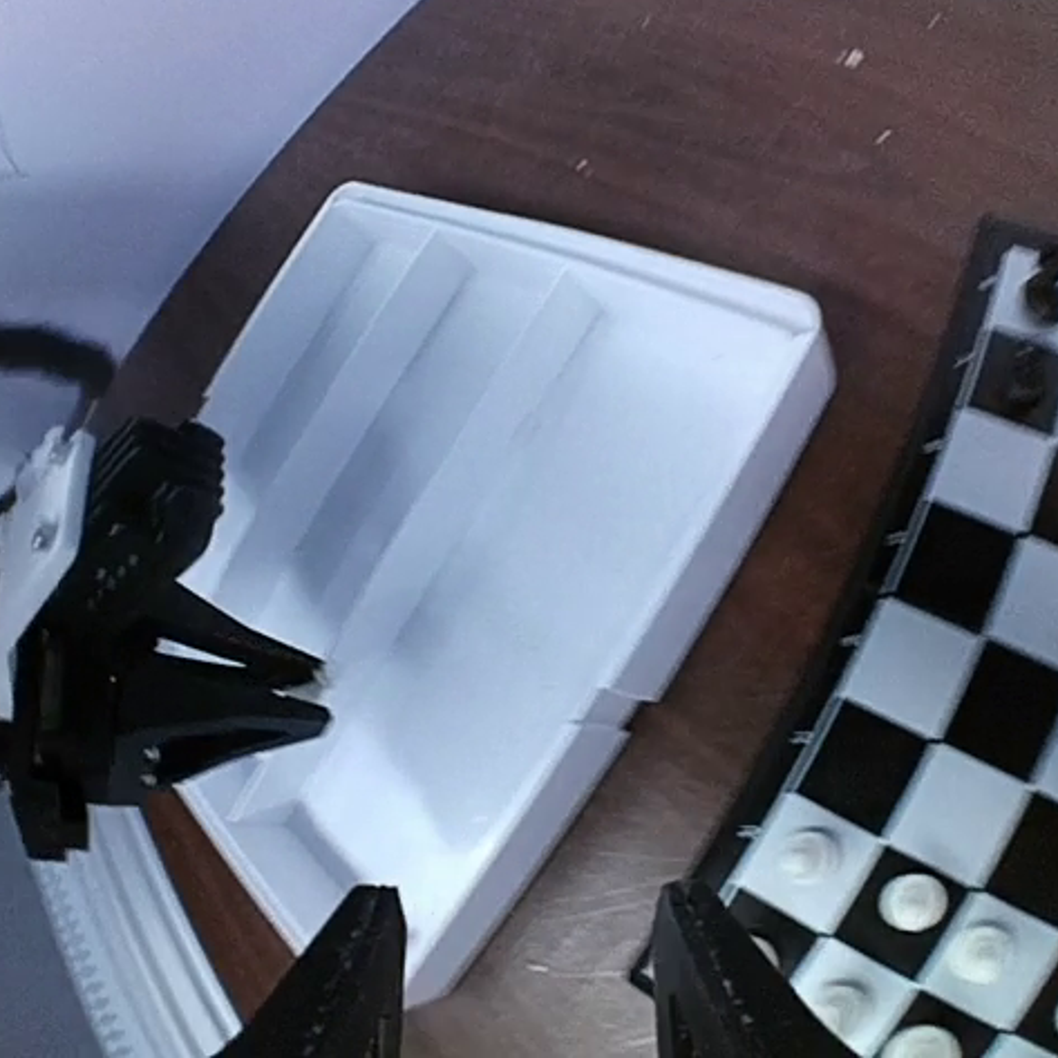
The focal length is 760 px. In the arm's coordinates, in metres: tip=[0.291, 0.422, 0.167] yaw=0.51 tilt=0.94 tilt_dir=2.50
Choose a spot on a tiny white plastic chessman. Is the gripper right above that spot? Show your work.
Tiny white plastic chessman: pixel (915, 900)
Spot straight below the gripper: (754, 862)
Gap right in the image ≈ 0.047 m
Gap up in the image ≈ -0.016 m
Image right, in the arm's axes = (cos(yaw), sin(yaw)) = (cos(0.51), sin(0.51)) = (0.873, 0.488)
Image up, in the arm's axes = (-sin(yaw), cos(yaw)) = (-0.488, 0.873)
Move = gap right × image right + gap up × image up = 0.047 × (0.873, 0.488) + (-0.016) × (-0.488, 0.873) = (0.049, 0.009) m
New position = tip + move = (0.291, 0.422) + (0.049, 0.009) = (0.340, 0.431) m
Length of the move = √(0.049² + 0.009²) = 0.050 m
Lined up (within 0.02 m)? 0.050 ≥ 0.02, so no
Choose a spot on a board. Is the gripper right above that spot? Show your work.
Board: pixel (1000, 734)
Spot straight below the gripper: (754, 862)
Gap right in the image ≈ 0.076 m
Gap up in the image ≈ 0.026 m
Image right, in the arm's axes = (cos(yaw), sin(yaw)) = (cos(0.51), sin(0.51)) = (0.873, 0.488)
Image up, in the arm's axes = (-sin(yaw), cos(yaw)) = (-0.488, 0.873)
Move = gap right × image right + gap up × image up = 0.076 × (0.873, 0.488) + 0.026 × (-0.488, 0.873) = (0.054, 0.060) m
New position = tip + move = (0.291, 0.422) + (0.054, 0.060) = (0.345, 0.482) m
Length of the move = √(0.054² + 0.060²) = 0.081 m
Lined up (within 0.02 m)? 0.081 ≥ 0.02, so no
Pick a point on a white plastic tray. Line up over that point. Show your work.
White plastic tray: pixel (517, 437)
Spot straight below the gripper: (754, 862)
Gap right in the image ≈ -0.078 m
Gap up in the image ≈ 0.163 m
Image right, in the arm's axes = (cos(yaw), sin(yaw)) = (cos(0.51), sin(0.51)) = (0.873, 0.488)
Image up, in the arm's axes = (-sin(yaw), cos(yaw)) = (-0.488, 0.873)
Move = gap right × image right + gap up × image up = -0.078 × (0.873, 0.488) + 0.163 × (-0.488, 0.873) = (-0.148, 0.104) m
New position = tip + move = (0.291, 0.422) + (-0.148, 0.104) = (0.143, 0.526) m
Length of the move = √((-0.148)² + 0.104²) = 0.181 m
Lined up to begin with (within 0.02 m)? 0.181 ≥ 0.02, so no
